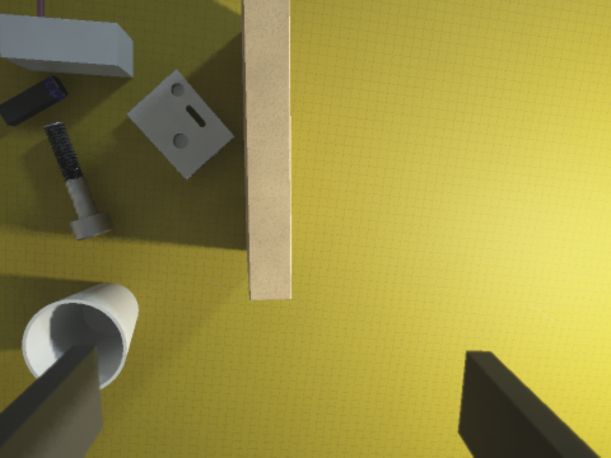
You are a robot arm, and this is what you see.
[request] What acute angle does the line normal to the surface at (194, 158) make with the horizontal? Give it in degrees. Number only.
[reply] 90
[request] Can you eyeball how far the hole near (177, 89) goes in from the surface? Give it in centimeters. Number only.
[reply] 1
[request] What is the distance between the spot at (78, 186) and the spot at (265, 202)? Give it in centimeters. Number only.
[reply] 22
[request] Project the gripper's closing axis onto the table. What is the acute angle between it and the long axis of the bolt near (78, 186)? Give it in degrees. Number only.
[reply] 73
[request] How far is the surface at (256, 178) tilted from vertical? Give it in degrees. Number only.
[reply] 90
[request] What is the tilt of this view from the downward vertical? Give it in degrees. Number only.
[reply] 12
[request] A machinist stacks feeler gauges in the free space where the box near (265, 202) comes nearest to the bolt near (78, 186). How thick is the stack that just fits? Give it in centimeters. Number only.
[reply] 13
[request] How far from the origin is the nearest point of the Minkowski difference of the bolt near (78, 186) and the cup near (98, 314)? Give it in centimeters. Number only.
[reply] 5
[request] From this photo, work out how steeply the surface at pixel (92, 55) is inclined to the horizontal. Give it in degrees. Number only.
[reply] 0
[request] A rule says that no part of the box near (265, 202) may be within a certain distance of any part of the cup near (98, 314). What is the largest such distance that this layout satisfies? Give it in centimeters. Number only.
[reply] 12
